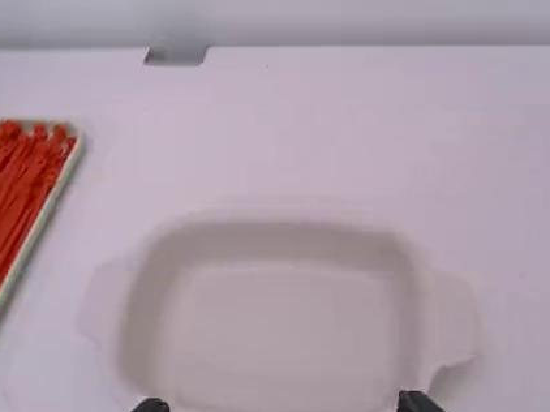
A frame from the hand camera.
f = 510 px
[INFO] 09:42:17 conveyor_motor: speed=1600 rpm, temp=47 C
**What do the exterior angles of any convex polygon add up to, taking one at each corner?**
360 degrees

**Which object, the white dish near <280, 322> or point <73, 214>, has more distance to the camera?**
point <73, 214>

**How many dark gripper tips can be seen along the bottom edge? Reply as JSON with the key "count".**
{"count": 2}

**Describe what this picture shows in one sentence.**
An empty pale dish with rounded corners sits on a whitish surface, with a tray of long red pieces at the left edge and two dark gripper tips at the bottom.

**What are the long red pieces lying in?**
They are lying in a shallow tray with a pale rim.

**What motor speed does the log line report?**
The log line reports a motor speed of 1600 rpm.

